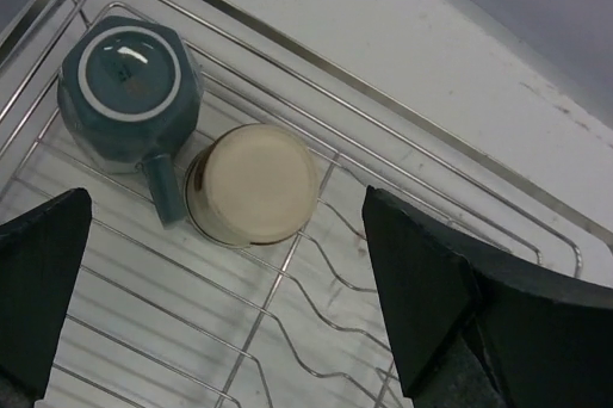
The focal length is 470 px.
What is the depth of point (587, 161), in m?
0.44
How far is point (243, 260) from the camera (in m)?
0.35
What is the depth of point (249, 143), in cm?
25.4
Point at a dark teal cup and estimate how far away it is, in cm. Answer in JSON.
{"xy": [130, 87], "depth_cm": 22.0}
